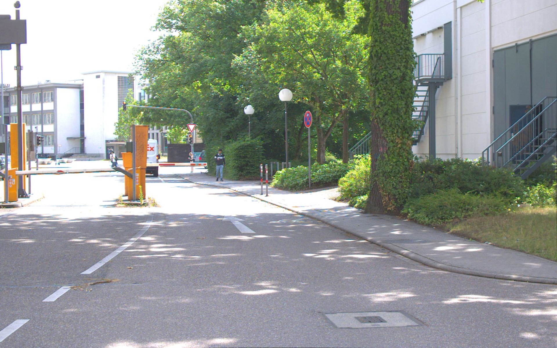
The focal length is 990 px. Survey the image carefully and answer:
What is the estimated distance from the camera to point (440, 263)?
12.9 metres

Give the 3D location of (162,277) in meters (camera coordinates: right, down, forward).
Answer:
(-1.30, 1.20, 11.27)

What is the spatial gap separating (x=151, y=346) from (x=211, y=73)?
52.9 metres

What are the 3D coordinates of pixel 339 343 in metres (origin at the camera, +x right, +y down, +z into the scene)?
(0.49, 1.35, 7.78)

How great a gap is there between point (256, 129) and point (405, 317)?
48.5 meters

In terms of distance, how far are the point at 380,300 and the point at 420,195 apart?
10908 mm

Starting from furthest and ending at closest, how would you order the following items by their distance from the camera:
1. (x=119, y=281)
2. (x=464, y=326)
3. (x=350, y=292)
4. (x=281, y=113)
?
1. (x=281, y=113)
2. (x=119, y=281)
3. (x=350, y=292)
4. (x=464, y=326)

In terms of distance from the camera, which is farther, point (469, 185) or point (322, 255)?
point (469, 185)

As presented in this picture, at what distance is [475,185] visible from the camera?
20442mm

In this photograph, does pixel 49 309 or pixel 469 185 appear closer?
pixel 49 309

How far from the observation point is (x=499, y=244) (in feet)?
48.7

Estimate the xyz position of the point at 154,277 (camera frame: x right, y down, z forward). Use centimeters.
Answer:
(-140, 121, 1137)

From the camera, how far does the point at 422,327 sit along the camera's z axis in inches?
334

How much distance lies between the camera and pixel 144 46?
241 feet

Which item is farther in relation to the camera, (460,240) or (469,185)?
(469,185)

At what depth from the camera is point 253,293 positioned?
1035 cm

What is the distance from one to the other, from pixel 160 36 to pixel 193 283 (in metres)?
61.9

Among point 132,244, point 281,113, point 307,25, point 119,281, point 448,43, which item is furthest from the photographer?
point 281,113

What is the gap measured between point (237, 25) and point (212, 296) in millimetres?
48792

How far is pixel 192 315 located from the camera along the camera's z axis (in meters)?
8.86

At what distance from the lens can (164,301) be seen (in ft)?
31.6

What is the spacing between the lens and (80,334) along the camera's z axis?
8069 mm

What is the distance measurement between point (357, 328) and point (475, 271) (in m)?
4.05
